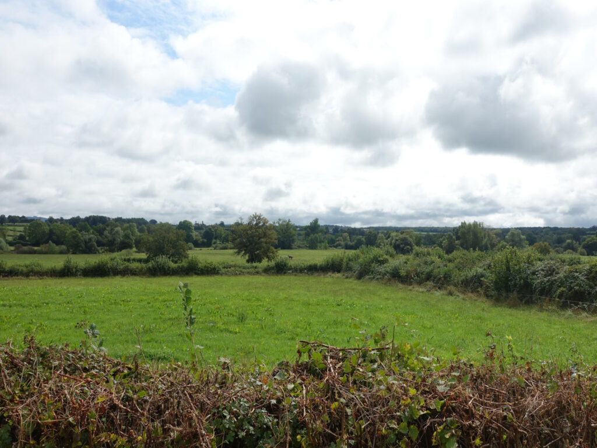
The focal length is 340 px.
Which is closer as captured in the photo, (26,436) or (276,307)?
(26,436)

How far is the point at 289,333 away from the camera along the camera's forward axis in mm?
10898

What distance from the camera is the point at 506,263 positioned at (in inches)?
755

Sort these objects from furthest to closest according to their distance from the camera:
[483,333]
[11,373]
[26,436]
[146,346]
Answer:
[483,333] → [146,346] → [11,373] → [26,436]

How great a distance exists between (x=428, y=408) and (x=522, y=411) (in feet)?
1.92

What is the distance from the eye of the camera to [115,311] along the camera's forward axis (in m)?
14.5

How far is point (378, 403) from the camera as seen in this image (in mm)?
2033

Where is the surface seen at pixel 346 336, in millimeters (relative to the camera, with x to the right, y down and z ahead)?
(1494, 3485, 10695)

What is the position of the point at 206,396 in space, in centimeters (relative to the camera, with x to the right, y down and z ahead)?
(-55, 104, 207)

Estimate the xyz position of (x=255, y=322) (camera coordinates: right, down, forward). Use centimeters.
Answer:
(-157, 361, 1266)

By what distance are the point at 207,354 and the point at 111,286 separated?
18691mm

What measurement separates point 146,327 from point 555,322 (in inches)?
627

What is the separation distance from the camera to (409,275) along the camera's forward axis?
25531 millimetres

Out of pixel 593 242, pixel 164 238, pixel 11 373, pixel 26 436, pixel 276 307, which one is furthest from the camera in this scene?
pixel 164 238

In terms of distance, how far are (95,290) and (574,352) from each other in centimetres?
2276

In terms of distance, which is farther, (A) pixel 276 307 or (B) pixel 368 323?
(A) pixel 276 307

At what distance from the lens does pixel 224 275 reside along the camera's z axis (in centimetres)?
3569

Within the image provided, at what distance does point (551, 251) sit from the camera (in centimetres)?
2323

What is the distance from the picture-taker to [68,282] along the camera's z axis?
27.8 metres

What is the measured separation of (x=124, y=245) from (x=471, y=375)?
226 feet

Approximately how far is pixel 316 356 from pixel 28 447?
1.67 metres

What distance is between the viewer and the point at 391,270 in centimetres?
2728

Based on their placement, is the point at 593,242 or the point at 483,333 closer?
the point at 483,333
